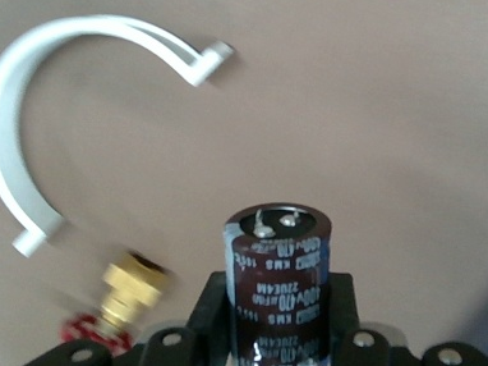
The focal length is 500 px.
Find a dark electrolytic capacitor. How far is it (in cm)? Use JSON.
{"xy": [277, 298], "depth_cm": 13.0}
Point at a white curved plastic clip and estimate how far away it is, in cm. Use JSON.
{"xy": [13, 126], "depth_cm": 33.0}
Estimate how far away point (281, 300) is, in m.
0.130
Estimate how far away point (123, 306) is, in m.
0.332
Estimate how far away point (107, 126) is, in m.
0.327
